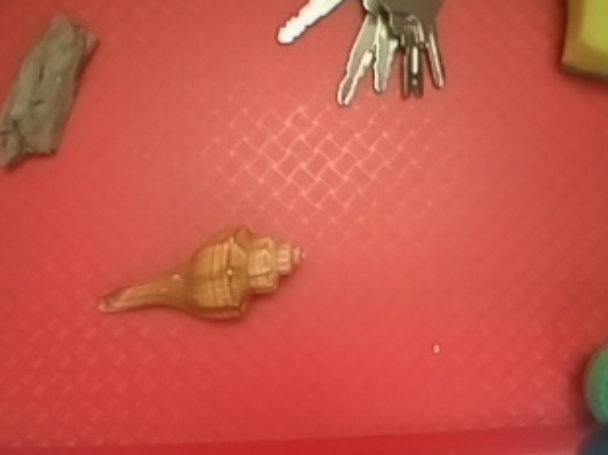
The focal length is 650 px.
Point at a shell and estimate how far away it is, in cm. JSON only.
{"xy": [236, 267], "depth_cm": 23.7}
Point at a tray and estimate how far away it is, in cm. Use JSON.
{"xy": [518, 218], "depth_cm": 26.9}
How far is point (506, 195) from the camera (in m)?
0.27
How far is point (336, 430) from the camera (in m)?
0.27
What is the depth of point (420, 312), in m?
0.27
